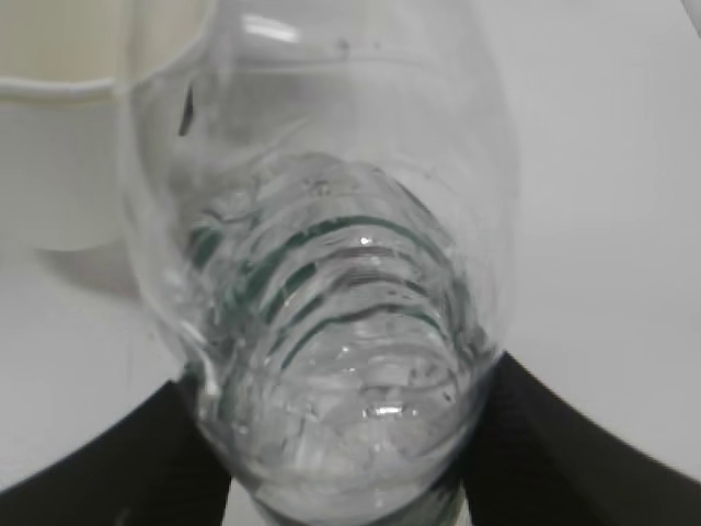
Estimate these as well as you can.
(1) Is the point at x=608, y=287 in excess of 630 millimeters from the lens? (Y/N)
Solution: N
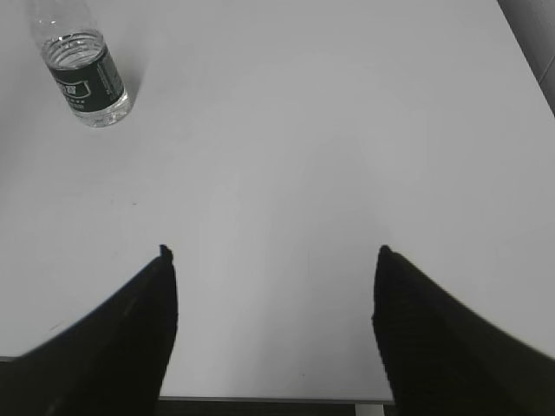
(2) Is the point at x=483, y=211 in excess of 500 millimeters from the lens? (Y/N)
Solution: N
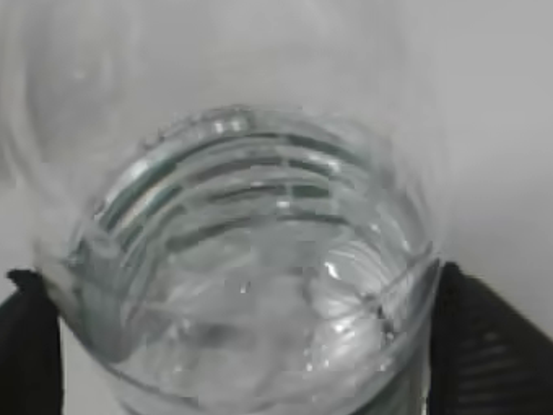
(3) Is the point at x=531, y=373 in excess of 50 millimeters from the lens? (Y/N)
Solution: Y
